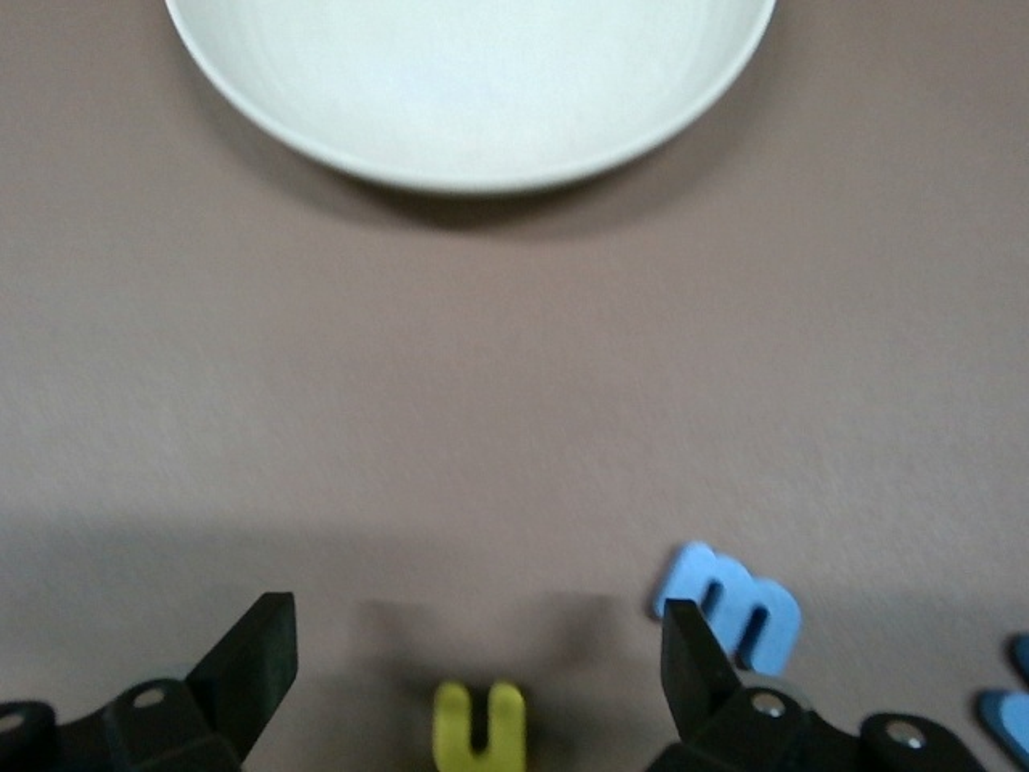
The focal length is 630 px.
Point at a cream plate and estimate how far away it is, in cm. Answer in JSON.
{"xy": [468, 82], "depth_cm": 21.0}
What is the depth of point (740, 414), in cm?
19.0
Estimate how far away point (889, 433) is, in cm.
18.9
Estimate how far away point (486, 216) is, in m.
0.20
